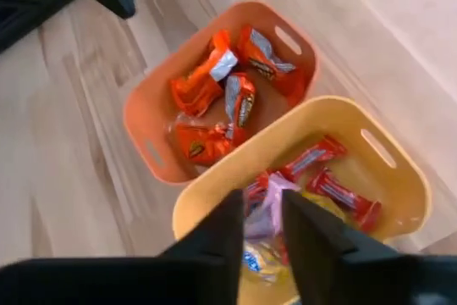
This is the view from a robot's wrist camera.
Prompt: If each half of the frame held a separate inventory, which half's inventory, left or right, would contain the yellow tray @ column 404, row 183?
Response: Right.

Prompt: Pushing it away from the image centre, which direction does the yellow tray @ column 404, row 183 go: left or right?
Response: Right.

